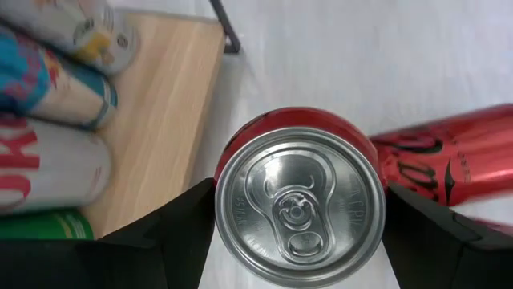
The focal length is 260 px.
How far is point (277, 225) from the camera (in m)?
0.079
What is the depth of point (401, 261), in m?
0.081
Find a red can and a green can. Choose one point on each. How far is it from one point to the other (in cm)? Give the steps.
Red can: at (446, 157), depth ~ 16.5 cm
Green can: at (56, 225), depth ~ 18.4 cm
Gap in the image plane ~ 27.0 cm
Depth gap = 18.4 - 16.5 = 1.9 cm
Total distance = sqrt(gap in the image plane**2 + depth gap**2) = sqrt(27.0**2 + 1.9**2) = 27.1 cm
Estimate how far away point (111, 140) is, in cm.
22.9
